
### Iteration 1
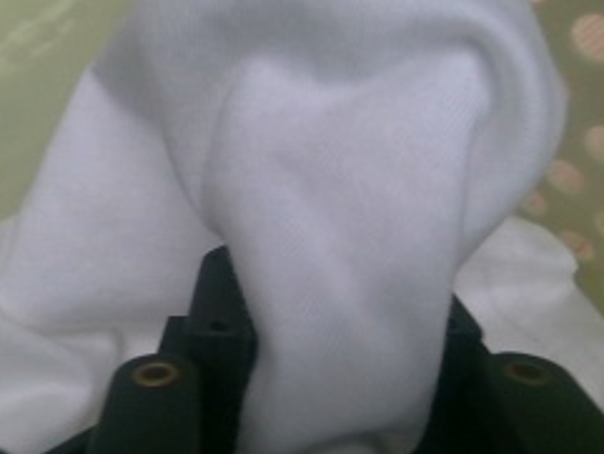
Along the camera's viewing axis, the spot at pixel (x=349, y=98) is 8.2 cm out.
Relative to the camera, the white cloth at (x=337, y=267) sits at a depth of 7.9 cm.
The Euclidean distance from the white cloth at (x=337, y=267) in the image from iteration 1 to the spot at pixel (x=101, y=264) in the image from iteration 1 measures 6.4 cm.
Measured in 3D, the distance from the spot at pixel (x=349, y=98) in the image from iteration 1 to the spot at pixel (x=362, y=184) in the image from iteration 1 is 1.3 cm.

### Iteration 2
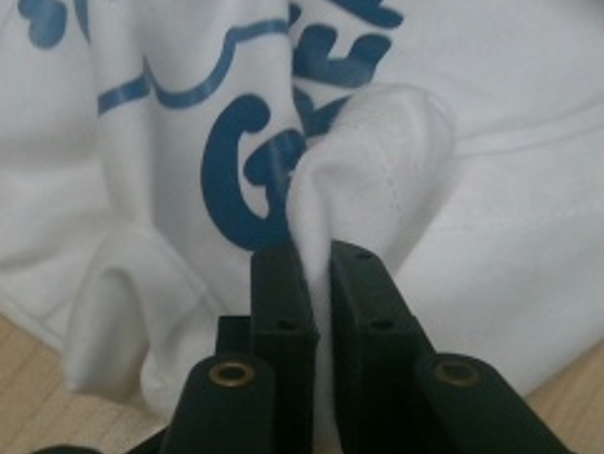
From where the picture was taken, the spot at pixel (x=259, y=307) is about 8.2 cm away.
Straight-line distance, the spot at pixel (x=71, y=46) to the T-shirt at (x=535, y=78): 11.8 cm.
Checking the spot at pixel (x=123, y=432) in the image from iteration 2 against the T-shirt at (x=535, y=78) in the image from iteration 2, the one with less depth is the spot at pixel (x=123, y=432) in the image from iteration 2.
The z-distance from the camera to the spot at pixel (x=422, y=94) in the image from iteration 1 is 7.9 cm.
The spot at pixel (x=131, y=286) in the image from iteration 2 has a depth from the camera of 9.7 cm.
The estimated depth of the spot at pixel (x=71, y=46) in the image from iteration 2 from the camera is 13.7 cm.
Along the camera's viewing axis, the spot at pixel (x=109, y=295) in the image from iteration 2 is 9.6 cm out.
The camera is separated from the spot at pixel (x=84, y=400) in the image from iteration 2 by 10.3 cm.
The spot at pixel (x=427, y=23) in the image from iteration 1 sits 7.7 cm from the camera.
